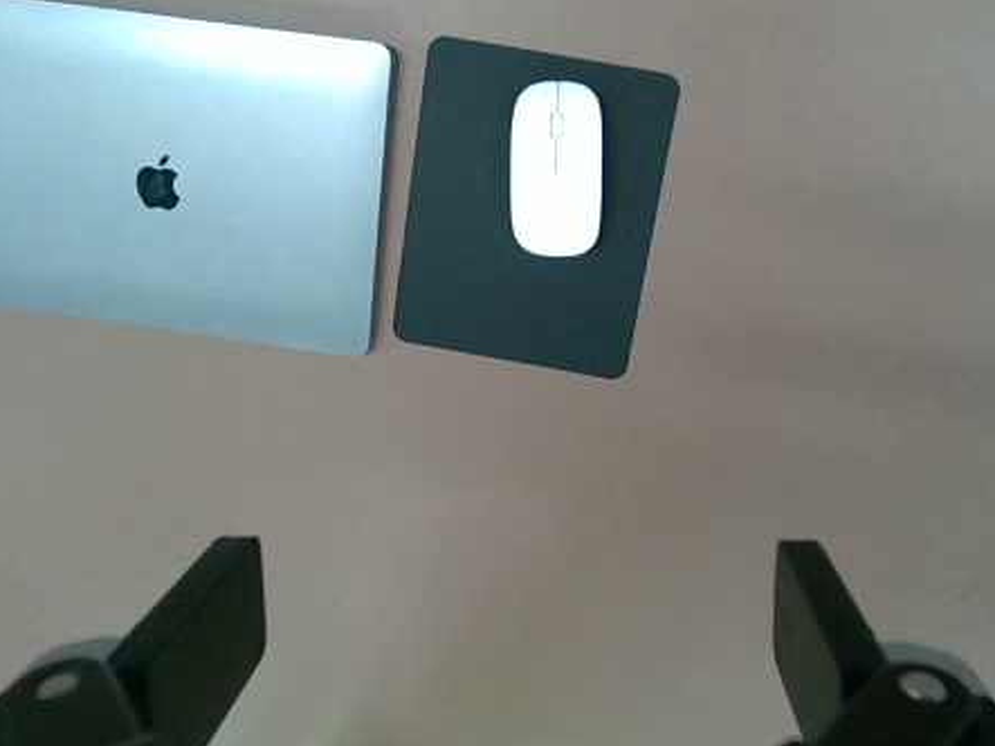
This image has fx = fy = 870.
Prompt: Camera distance of the mouse at (558, 140)? Tell me briefly.
Response: The mouse at (558, 140) sits about 547 mm away.

Prompt: what's the in-plane offset to the mouse at (558, 140) from the tool tip's line
Tell me briefly.
Response: 0 mm right and 101 mm up, roughly.

